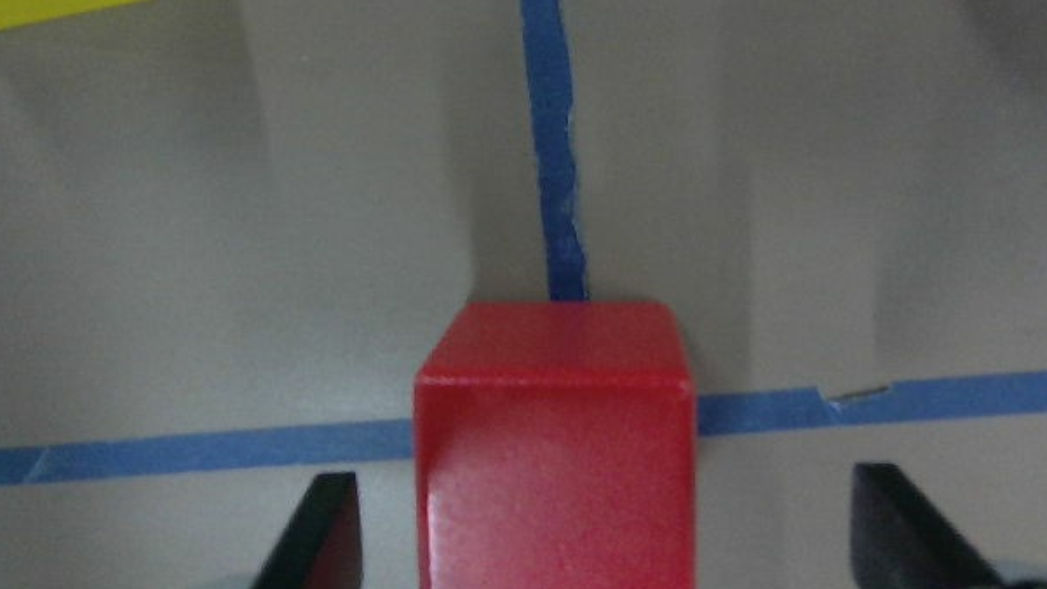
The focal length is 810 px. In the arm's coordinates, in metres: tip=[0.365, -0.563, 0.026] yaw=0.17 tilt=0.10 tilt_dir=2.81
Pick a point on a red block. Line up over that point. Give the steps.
Red block: at (554, 419)
Spot straight below the gripper: (599, 485)
Offset right in the picture ≈ -0.007 m
Offset up in the picture ≈ 0.019 m
Picture right, in the arm's axes = (cos(yaw), sin(yaw)) = (cos(0.17), sin(0.17)) = (0.986, 0.169)
Picture up, in the arm's axes = (-sin(yaw), cos(yaw)) = (-0.169, 0.986)
Move = offset right × picture right + offset up × picture up = -0.007 × (0.986, 0.169) + 0.019 × (-0.169, 0.986) = (-0.010, 0.018) m
Target = tip + move = (0.365, -0.563) + (-0.010, 0.018) = (0.355, -0.545) m
Length of the move = √((-0.010)² + 0.018²) = 0.021 m
Lined up to begin with (within 0.02 m)? 0.021 ≥ 0.02, so no
